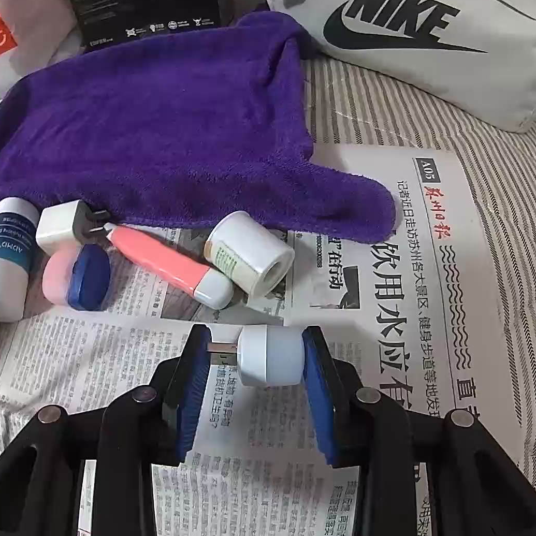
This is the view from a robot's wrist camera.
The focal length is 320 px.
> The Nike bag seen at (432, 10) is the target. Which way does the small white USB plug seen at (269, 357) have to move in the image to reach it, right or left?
right
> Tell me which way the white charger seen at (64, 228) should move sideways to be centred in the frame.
right
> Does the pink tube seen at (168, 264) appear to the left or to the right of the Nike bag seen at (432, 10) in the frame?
left
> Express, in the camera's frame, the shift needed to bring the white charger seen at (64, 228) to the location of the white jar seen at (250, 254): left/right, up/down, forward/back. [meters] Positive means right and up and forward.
[0.105, -0.014, -0.019]
